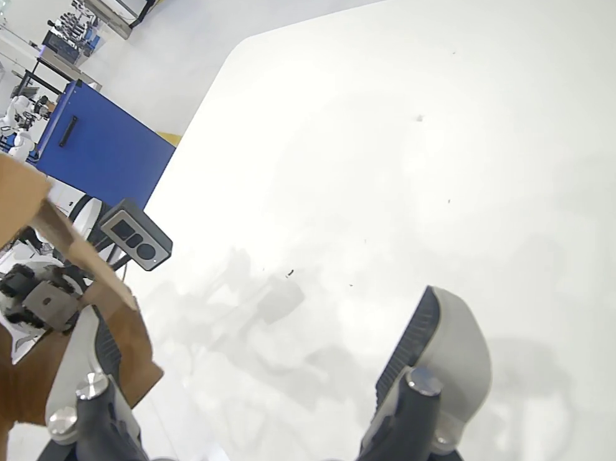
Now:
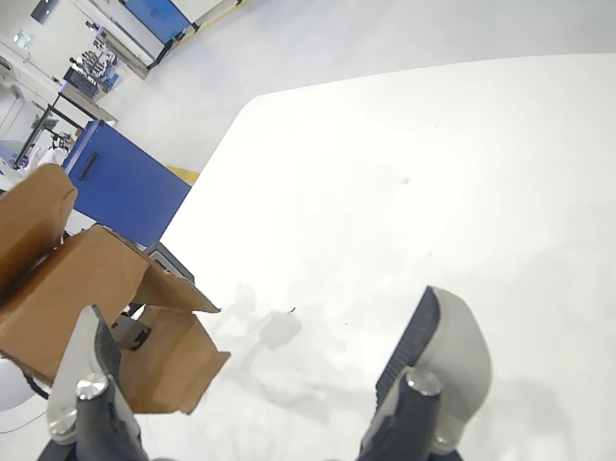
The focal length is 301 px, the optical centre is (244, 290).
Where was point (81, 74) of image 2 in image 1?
[60, 38]
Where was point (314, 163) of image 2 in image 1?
[310, 109]
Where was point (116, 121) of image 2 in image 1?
[99, 85]
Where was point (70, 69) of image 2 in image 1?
[49, 33]
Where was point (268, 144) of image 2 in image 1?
[259, 93]
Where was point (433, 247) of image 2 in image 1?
[448, 195]
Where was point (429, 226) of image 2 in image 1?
[444, 171]
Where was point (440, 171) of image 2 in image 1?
[456, 107]
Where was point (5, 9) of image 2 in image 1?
out of view
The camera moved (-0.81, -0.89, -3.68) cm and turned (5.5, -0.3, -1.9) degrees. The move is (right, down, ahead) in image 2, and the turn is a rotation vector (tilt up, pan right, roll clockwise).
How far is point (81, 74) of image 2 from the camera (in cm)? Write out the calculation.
Same point in image 1: (60, 38)
Lens distortion: too large to triangulate
Estimated depth ≈ 503.8 cm
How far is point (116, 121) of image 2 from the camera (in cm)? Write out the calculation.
Same point in image 1: (99, 85)
Lens distortion: too large to triangulate
Estimated depth ≈ 513.9 cm
